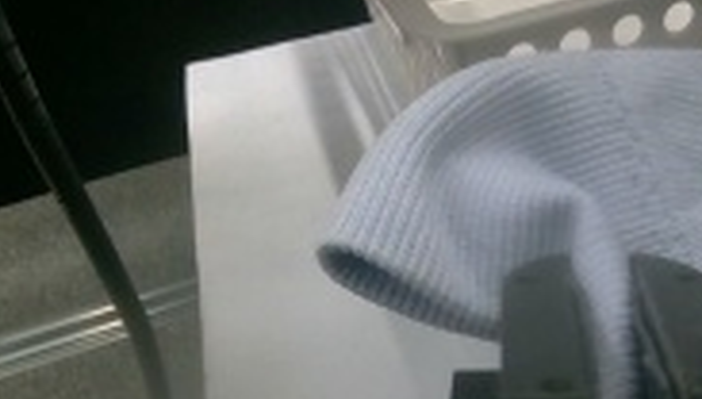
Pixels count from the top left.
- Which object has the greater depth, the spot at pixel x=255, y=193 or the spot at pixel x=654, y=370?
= spot at pixel x=255, y=193
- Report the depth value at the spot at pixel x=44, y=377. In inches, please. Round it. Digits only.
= 54
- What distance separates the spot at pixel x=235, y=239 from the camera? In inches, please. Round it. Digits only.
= 12
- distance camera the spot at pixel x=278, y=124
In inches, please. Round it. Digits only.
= 14
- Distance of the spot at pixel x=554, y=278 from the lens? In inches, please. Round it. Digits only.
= 4
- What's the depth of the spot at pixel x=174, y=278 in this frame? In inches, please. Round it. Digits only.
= 54
